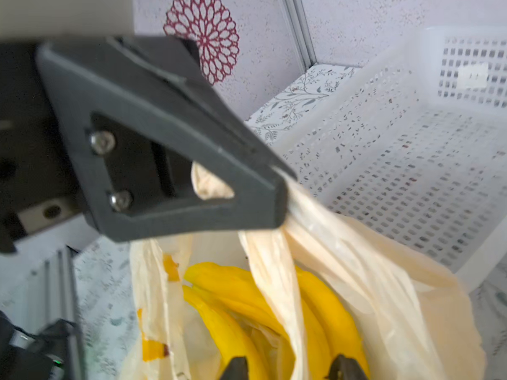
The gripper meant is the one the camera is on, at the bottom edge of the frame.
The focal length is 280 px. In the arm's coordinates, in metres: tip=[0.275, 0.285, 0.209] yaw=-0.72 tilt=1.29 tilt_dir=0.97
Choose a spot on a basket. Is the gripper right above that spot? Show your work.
Basket: at (443, 144)
Where the gripper would land: (295, 375)
Error right in the image ≈ 0.157 m
Error up in the image ≈ 0.323 m
Image right, in the arm's axes = (cos(yaw), sin(yaw)) = (cos(-0.72), sin(-0.72)) = (0.752, -0.659)
Image up, in the arm's axes = (-sin(yaw), cos(yaw)) = (0.659, 0.752)
Move = error right × image right + error up × image up = 0.157 × (0.752, -0.659) + 0.323 × (0.659, 0.752) = (0.331, 0.139) m
New position = tip + move = (0.275, 0.285) + (0.331, 0.139) = (0.606, 0.424) m
Distance to move = √(0.331² + 0.139²) = 0.359 m
Lined up (within 0.02 m)? 0.359 ≥ 0.02, so no
